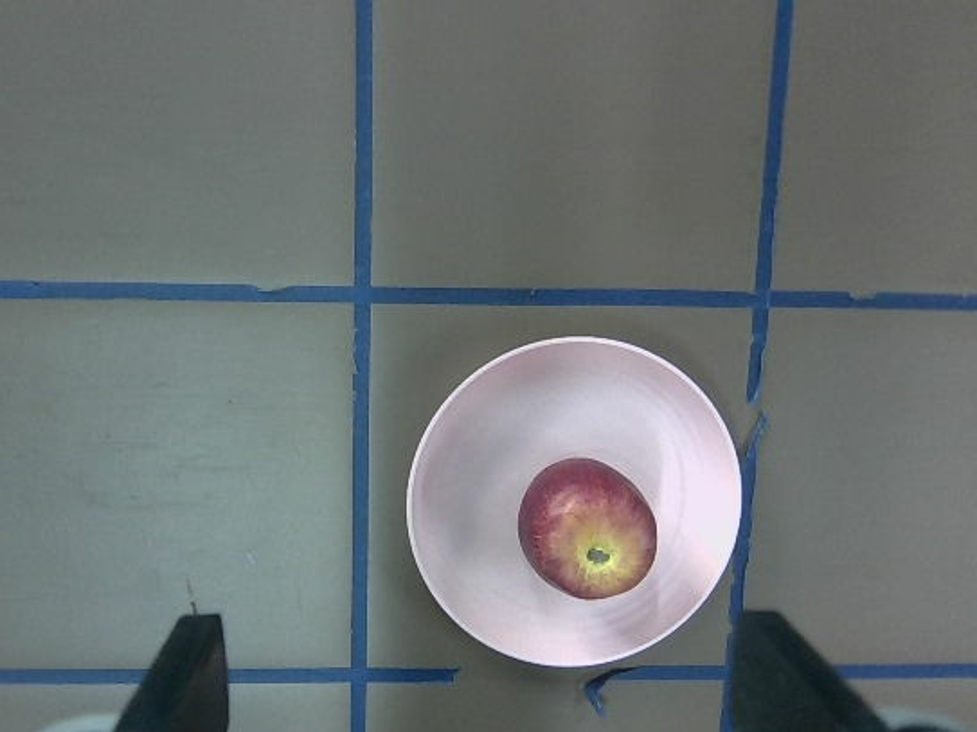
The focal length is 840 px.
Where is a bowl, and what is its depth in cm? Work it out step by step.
Pixel: (591, 396)
Edge pixels: (407, 501), (740, 501)
Size in pixels = 740 - 407 = 333 px
Real size ≈ 19.5 cm
Distance = focal length * real size / size in pixels = 840 * 19.5 / 333 = 49.2 cm
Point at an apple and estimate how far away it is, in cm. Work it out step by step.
Pixel: (587, 526)
Edge pixels: (534, 478), (638, 582)
Size in pixels = sqrt((638 - 534)^2 + (582 - 478)^2) = 147 px
Real size ≈ 7.9 cm
Distance = focal length * real size / size in pixels = 840 * 7.9 / 147 = 45.1 cm
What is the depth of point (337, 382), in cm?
49.9
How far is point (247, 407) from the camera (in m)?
0.498
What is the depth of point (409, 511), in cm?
48.2
